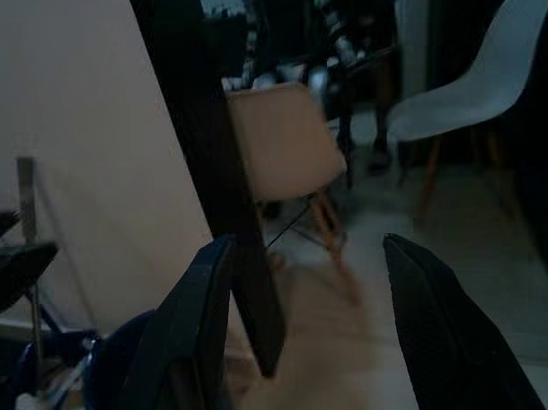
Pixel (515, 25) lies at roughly 43.2in from the camera.
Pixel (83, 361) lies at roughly 40.9in from the camera.
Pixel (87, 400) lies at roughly 27.5in from the camera.
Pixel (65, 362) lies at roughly 41.5in from the camera.
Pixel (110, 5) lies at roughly 20.2in from the camera.
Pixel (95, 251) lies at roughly 33.2in from the camera.
